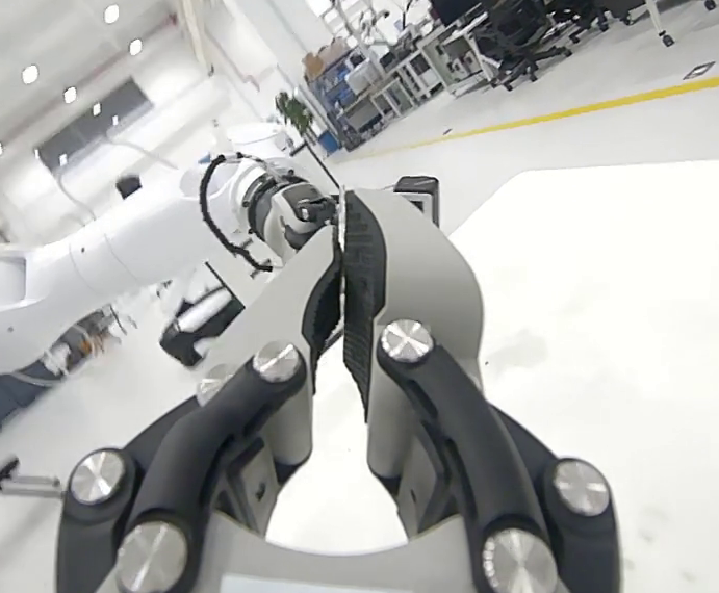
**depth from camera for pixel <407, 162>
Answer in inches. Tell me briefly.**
Pixel <407, 162> has a depth from the camera of 190.4in.

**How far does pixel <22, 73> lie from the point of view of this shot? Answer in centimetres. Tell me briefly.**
From where the picture was taken, pixel <22, 73> is about 488.9cm away.

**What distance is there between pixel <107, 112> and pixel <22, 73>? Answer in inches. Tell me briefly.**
Pixel <107, 112> and pixel <22, 73> sit about 45.6in from each other.

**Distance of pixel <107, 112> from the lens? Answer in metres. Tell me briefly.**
Pixel <107, 112> lies at roughly 5.921m from the camera.

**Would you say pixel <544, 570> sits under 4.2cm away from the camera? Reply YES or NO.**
NO

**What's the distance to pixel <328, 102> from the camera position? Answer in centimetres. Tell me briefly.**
In camera coordinates, pixel <328, 102> has a depth of 630.2cm.

